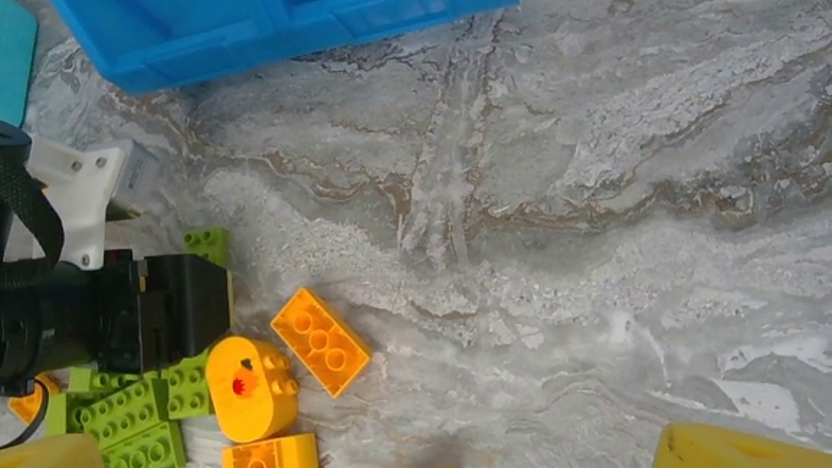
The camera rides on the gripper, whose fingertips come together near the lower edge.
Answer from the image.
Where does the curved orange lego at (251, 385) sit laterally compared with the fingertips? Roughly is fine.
Best guess: 7 cm left.
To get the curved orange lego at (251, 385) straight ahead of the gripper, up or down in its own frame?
It's down.
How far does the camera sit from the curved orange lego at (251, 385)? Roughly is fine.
Roughly 33 cm.
